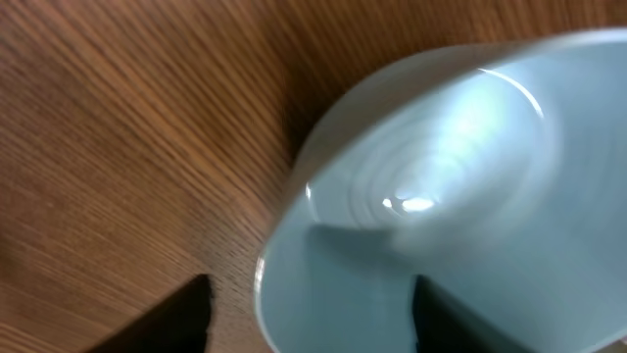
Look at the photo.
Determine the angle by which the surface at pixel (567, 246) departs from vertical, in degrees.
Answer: 20
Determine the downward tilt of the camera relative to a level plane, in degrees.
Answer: 56
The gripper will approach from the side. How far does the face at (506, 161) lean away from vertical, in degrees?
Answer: 85
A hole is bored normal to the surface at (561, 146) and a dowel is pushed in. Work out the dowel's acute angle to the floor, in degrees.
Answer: 42
